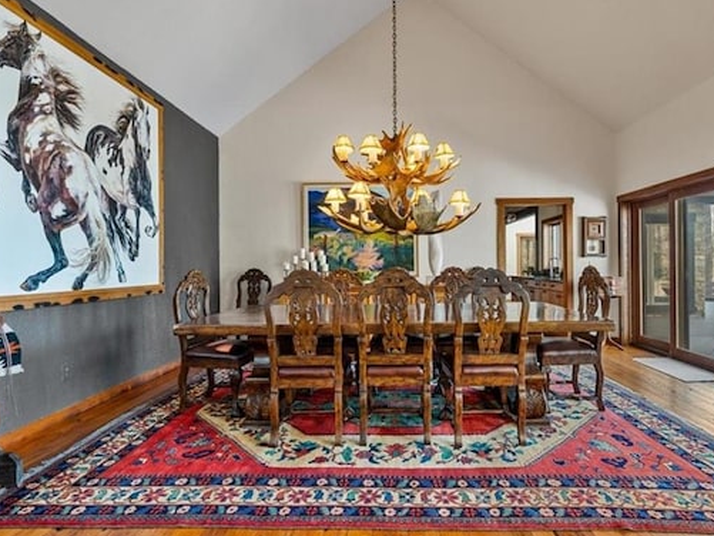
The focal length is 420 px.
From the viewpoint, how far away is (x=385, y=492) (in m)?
2.08

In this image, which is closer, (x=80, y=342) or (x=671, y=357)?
(x=80, y=342)

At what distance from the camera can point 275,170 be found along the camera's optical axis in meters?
6.08

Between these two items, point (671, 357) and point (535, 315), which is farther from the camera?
point (671, 357)

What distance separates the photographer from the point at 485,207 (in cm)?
581

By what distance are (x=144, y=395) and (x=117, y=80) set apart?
2.78m

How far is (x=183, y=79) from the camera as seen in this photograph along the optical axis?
459 centimetres

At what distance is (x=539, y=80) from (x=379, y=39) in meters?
2.35

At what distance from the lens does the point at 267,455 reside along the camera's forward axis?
2.53m

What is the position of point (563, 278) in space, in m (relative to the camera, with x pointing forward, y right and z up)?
(5.81, 2.98, -0.15)

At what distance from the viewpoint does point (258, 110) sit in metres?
6.10

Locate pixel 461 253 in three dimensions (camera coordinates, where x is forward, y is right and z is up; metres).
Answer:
(5.87, 1.49, 0.22)

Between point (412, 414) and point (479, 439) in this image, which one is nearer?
point (479, 439)

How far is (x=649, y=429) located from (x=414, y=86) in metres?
5.00

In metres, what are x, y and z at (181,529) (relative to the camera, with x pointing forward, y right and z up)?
(1.91, -0.74, -1.11)

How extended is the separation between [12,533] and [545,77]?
664 centimetres

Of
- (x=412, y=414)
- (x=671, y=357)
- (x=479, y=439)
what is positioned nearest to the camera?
(x=479, y=439)

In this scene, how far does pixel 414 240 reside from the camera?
5.87 meters

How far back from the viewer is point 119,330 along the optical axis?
395cm

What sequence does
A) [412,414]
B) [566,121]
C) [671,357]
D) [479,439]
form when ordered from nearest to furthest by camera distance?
[479,439], [412,414], [671,357], [566,121]

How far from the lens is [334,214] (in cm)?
368

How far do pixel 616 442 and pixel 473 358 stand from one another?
104 centimetres

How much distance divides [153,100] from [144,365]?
8.81 feet
